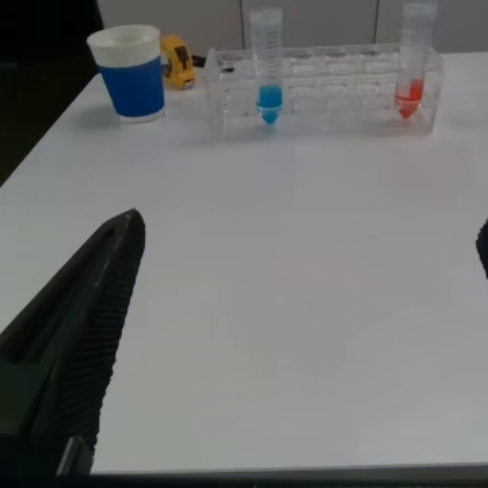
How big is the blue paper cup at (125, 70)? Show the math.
Real size ≈ 10.6 cm
Endpoints: (122, 27), (129, 121)
Size in the image = √((129 - 122)² + (121 - 27)²) = 94 px
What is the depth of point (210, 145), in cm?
46.5
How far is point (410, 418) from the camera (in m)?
0.232
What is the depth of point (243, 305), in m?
0.297
